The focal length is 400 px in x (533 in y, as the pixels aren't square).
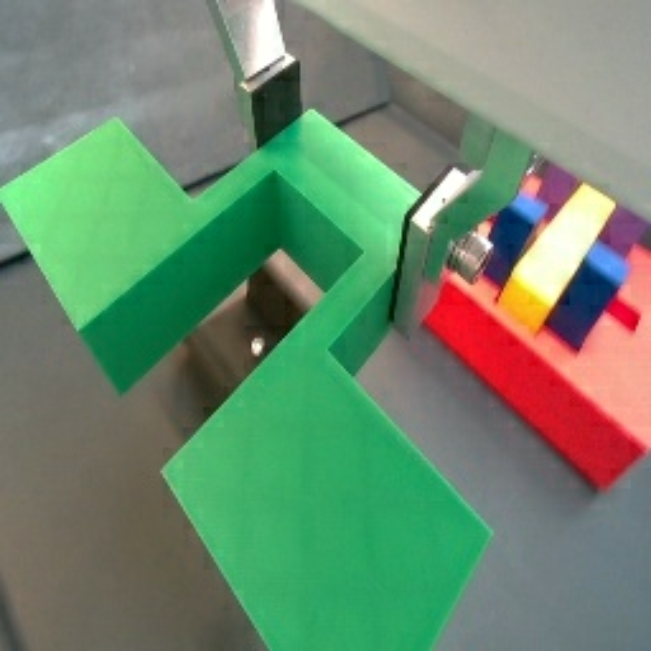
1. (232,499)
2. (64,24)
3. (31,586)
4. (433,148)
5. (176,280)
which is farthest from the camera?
(433,148)

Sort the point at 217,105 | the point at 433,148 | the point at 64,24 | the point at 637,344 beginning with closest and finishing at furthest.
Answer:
1. the point at 637,344
2. the point at 64,24
3. the point at 217,105
4. the point at 433,148

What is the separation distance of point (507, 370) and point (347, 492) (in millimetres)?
296

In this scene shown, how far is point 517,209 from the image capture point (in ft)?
1.080

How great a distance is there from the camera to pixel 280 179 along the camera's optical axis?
0.481 ft

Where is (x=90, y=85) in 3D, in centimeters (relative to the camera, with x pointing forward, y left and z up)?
(39.3, 22.8, 18.0)

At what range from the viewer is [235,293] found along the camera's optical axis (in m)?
0.377

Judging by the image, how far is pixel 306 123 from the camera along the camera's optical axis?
0.159 metres

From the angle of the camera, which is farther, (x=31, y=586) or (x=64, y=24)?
(x=64, y=24)

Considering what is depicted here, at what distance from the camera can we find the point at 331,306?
12.0 cm

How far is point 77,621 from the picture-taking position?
22.4cm

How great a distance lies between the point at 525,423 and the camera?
352 millimetres

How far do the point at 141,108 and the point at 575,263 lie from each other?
17.52 inches

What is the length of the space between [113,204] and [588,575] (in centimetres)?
35.1

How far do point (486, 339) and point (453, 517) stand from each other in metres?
0.284

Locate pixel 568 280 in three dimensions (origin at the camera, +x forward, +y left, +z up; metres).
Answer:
(0.334, -0.212, 0.028)

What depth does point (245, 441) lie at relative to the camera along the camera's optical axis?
10.3 cm

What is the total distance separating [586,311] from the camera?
1.036ft

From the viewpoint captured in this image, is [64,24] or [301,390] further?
[64,24]

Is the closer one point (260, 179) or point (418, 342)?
point (260, 179)

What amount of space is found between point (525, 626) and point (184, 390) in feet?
0.898

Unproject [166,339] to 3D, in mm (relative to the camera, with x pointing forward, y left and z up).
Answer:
(146, 56, -4)

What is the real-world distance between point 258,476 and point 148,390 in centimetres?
24.1
